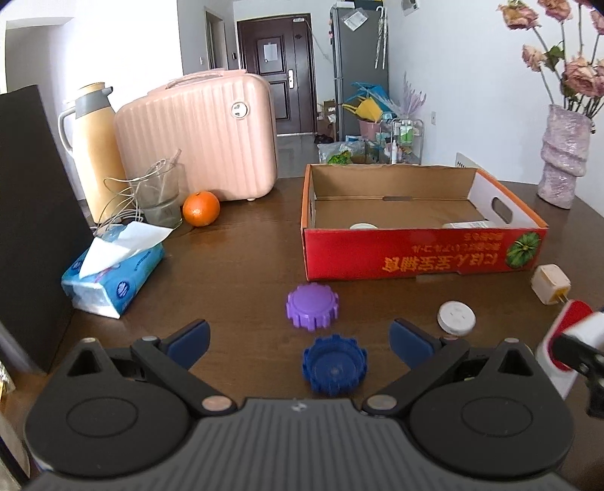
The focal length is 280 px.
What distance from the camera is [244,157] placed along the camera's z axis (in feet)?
1.529

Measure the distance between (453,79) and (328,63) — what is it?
3289 mm

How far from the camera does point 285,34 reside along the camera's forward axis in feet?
11.543

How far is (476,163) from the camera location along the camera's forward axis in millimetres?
1192

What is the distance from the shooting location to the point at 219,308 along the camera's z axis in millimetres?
302

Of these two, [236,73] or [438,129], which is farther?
[438,129]

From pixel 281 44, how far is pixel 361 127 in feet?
8.064

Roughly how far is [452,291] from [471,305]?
0.030 metres

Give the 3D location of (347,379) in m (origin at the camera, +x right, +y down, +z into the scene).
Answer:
(0.037, 0.102, 0.208)

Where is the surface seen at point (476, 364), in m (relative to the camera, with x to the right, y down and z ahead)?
(0.060, 0.038, 0.077)

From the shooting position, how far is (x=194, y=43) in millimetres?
2226

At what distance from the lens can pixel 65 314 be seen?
27.5cm

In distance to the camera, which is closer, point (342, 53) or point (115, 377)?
point (115, 377)

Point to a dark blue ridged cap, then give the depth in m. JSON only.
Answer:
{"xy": [334, 365], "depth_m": 0.225}

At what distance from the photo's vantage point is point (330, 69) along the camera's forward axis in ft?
12.624

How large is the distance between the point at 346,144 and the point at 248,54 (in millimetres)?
2714

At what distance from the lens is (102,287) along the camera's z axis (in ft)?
0.861

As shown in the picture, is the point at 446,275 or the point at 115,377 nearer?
the point at 115,377
